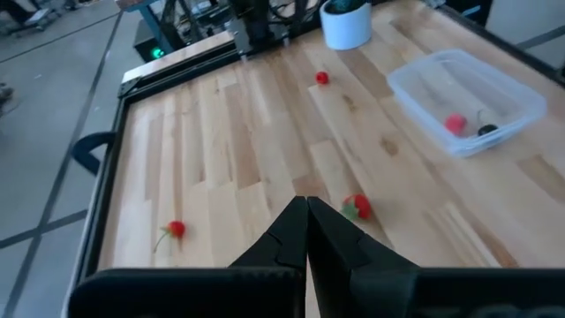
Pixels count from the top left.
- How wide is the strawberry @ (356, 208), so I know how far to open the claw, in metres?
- The strawberry @ (356, 208): about 0.034 m.
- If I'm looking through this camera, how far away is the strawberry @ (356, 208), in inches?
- Roughly 13.9 in.
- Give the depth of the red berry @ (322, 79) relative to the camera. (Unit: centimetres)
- It's roughly 54.4 cm from the lens.
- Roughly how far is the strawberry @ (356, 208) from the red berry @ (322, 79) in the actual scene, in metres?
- I'd say 0.288 m.
